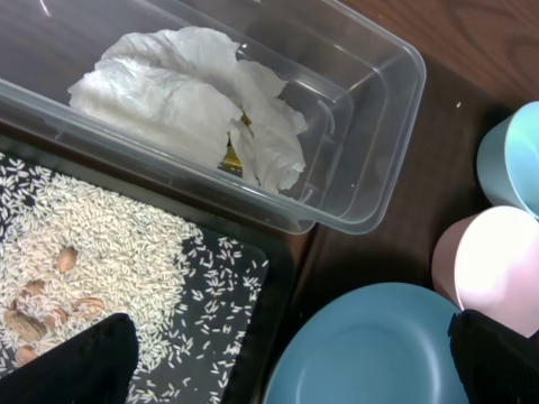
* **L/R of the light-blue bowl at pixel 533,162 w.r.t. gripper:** right
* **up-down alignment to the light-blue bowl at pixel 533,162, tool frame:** down 0.060 metres
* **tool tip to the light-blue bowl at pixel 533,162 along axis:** 0.301 metres
